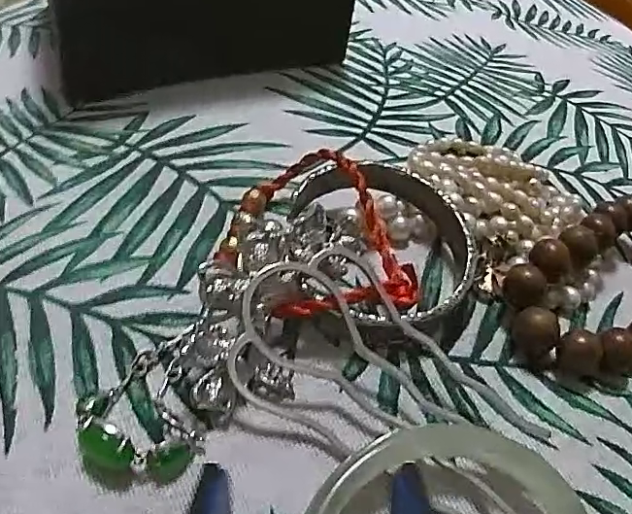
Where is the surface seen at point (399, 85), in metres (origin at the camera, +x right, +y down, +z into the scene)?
(0.038, -0.078, 0.264)

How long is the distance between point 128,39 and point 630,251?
0.21 metres

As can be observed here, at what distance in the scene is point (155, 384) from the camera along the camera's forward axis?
142 mm

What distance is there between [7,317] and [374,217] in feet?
0.36

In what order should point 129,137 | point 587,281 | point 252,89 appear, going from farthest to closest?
point 252,89, point 129,137, point 587,281

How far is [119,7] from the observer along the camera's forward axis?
20.4cm

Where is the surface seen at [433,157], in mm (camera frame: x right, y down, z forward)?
(42, -36, 210)

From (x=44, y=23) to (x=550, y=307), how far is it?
281 millimetres

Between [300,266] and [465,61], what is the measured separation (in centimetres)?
19.5

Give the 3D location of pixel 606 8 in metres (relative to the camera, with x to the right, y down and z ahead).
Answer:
(0.667, -0.598, 1.193)

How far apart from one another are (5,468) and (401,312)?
109mm

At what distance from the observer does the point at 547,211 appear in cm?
19.5

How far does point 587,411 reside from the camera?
0.15 meters

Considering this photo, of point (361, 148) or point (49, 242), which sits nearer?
point (49, 242)

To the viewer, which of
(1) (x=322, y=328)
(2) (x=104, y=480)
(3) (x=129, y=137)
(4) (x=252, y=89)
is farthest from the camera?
(4) (x=252, y=89)

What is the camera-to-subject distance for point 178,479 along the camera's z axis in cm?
12.5

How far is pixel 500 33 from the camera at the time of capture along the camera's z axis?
0.34 meters

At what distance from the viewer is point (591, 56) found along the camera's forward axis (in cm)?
34.3

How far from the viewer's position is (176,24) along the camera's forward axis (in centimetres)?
22.0

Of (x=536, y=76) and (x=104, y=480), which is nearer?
(x=104, y=480)

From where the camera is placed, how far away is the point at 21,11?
0.29 metres

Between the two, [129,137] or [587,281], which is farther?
[129,137]

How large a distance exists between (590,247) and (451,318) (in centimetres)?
5.2
